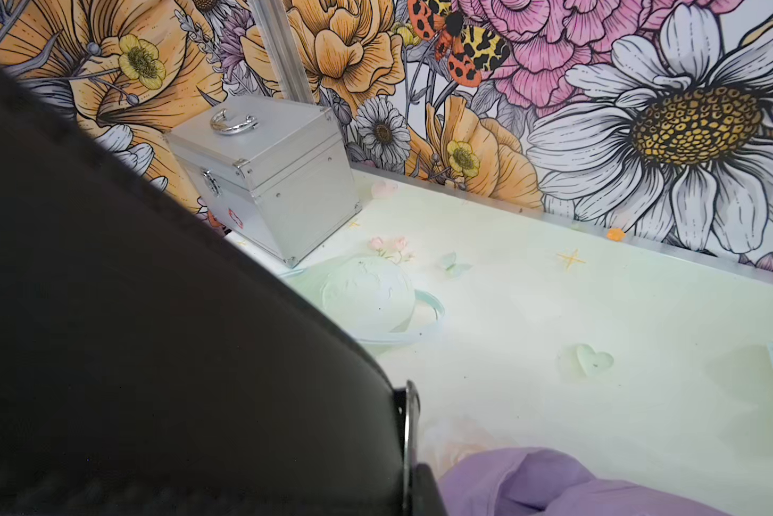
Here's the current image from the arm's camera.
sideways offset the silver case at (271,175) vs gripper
left by 167mm
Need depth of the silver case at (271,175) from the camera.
457mm
